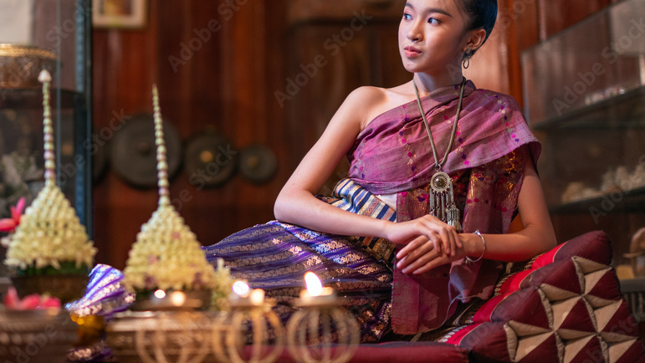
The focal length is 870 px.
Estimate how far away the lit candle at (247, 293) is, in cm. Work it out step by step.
Opposite edges: (229, 295), (265, 295)
Actual size ~ 4.9 cm
Apparent size = 265 - 229 = 36 px
Depth = focal length * actual size / apparent size = 870 * 4.9 / 36 = 118.4 cm
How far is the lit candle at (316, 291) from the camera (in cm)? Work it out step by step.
Opposite edges: (294, 302), (338, 302)
Actual size ~ 6.1 cm
Apparent size = 338 - 294 = 44 px
Depth = focal length * actual size / apparent size = 870 * 6.1 / 44 = 120.6 cm
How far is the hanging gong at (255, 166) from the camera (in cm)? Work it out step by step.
Opposite edges: (238, 164), (278, 164)
Actual size ~ 26.6 cm
Apparent size = 278 - 238 = 40 px
Depth = focal length * actual size / apparent size = 870 * 26.6 / 40 = 578.5 cm
